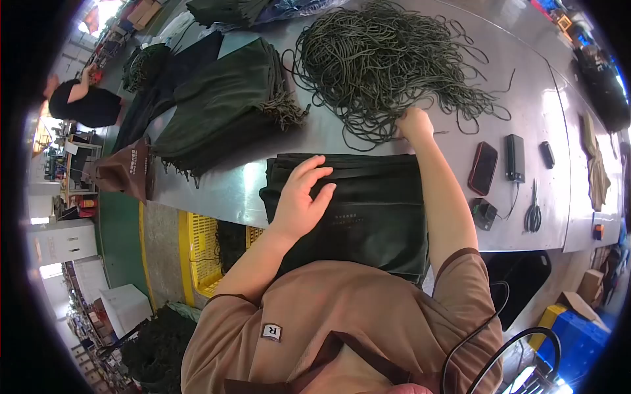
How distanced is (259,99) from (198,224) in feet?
3.04

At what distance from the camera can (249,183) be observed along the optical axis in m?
0.54

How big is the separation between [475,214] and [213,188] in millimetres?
762

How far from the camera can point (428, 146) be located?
0.36m

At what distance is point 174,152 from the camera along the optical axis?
38.3 centimetres

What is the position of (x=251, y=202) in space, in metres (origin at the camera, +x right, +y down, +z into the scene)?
(-0.230, 0.021, 0.536)

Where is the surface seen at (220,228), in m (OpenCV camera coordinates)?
(-0.712, 0.208, 1.122)

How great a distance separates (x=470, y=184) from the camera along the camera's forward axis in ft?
1.54

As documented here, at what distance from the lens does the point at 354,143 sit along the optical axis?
0.51m

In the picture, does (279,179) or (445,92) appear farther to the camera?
(445,92)

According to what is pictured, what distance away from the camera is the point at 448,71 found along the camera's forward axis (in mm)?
460

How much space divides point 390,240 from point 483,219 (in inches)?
11.19

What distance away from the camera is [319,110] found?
51.0cm

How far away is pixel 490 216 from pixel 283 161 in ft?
1.83

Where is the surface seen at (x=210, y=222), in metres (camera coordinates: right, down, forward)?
(-0.755, 0.162, 1.066)

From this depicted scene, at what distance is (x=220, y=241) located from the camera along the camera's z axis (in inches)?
44.72

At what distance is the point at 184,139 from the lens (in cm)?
37.7

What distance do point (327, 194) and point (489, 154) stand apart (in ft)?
1.64

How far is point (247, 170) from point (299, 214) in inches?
12.38
